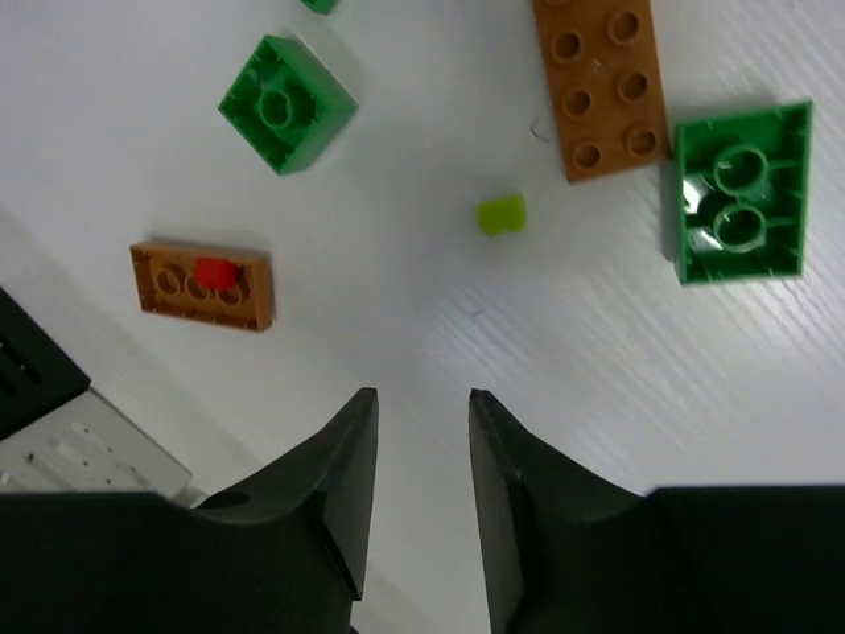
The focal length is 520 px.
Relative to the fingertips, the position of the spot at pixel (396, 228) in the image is higher.
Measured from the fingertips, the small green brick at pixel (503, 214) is 3 inches away.
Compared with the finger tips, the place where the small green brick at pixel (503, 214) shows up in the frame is higher.
